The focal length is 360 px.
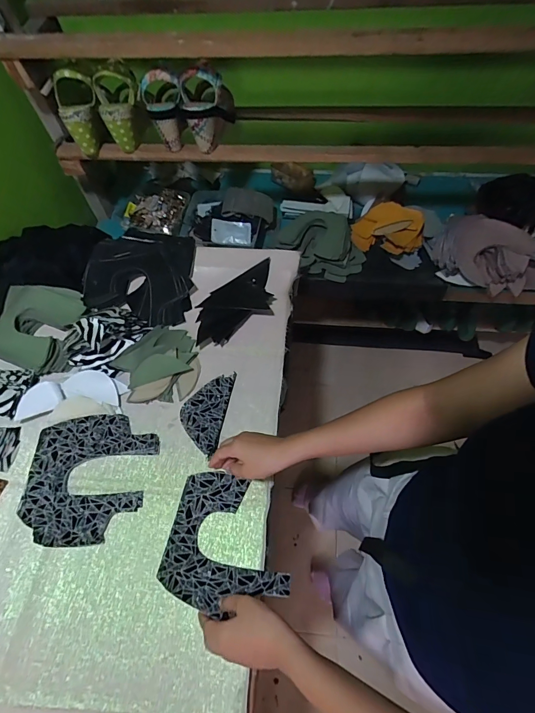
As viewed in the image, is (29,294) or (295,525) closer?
(29,294)

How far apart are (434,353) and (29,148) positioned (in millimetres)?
1479

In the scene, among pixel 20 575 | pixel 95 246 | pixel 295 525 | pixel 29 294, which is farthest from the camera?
pixel 295 525

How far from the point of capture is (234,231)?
920 millimetres

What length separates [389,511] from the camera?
0.483 metres

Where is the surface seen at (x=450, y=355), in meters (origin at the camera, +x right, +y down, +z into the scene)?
(0.745, -0.003, 1.480)

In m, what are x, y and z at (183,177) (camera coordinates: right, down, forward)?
(-0.264, -0.562, 1.145)

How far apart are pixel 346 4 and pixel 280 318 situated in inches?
23.51

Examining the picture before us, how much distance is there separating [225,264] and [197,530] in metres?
0.511

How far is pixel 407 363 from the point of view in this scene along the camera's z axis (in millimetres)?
1501

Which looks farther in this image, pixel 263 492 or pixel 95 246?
pixel 95 246

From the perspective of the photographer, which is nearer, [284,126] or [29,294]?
[29,294]

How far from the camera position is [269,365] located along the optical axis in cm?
66.8

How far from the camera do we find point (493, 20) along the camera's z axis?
643mm

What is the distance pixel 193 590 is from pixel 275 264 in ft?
1.956

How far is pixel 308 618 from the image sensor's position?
108.7 centimetres

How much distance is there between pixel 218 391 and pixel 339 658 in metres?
0.933

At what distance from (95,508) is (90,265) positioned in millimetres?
479

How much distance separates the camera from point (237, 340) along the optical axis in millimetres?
705

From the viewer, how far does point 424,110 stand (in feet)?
2.738

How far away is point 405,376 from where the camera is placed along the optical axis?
1473 millimetres

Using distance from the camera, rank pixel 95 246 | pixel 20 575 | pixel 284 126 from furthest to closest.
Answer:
pixel 284 126, pixel 95 246, pixel 20 575

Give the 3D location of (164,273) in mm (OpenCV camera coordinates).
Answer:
(-211, -171, 748)
